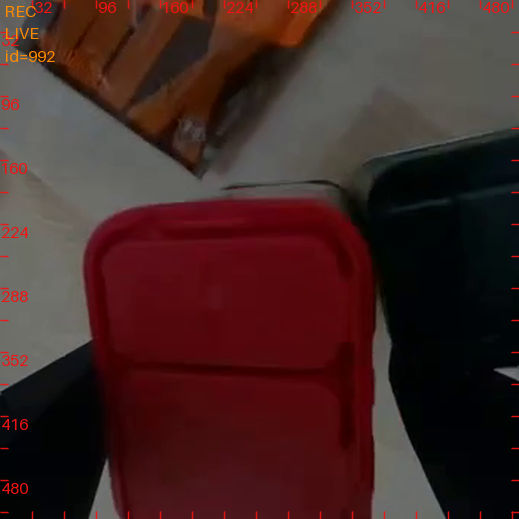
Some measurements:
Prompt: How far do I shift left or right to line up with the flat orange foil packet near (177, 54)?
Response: left: 19 millimeters

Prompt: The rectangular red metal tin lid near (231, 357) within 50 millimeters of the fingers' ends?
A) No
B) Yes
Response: B

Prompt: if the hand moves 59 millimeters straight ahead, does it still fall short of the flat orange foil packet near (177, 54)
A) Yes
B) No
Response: B

